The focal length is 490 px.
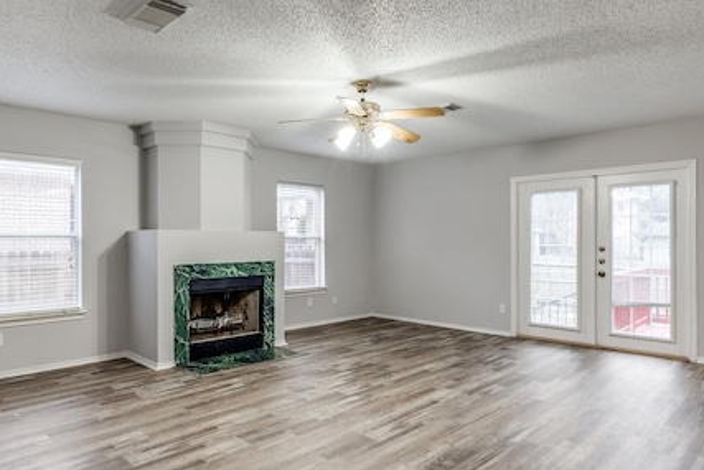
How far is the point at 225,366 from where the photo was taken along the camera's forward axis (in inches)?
193

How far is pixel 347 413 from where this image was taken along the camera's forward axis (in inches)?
144

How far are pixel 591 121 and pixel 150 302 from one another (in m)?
5.10

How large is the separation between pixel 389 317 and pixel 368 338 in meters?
1.73

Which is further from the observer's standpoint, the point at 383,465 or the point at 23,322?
the point at 23,322

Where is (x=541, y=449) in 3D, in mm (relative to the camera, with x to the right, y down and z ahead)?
(1170, 1334, 3063)

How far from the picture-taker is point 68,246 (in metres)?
4.97

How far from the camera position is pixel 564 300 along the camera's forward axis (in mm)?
6310

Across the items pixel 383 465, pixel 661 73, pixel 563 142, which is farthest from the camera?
pixel 563 142

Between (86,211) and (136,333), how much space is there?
142 centimetres

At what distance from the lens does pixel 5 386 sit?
4.19m

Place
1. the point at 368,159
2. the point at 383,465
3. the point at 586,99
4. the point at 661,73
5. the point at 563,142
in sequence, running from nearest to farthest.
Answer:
1. the point at 383,465
2. the point at 661,73
3. the point at 586,99
4. the point at 563,142
5. the point at 368,159

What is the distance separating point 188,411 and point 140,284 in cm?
199

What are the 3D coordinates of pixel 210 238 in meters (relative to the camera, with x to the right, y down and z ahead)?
(-1.56, 0.04, 5.28)

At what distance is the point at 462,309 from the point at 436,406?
11.6 ft

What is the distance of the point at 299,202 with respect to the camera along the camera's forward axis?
7326 millimetres

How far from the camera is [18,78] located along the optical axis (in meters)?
3.81

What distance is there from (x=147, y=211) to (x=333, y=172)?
3119 millimetres

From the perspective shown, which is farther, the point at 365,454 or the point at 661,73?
the point at 661,73

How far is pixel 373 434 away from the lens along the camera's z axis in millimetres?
3255

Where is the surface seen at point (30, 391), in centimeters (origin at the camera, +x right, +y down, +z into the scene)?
(-279, 136, 405)

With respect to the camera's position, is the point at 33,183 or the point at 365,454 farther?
the point at 33,183

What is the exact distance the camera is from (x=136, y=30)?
3.04 metres
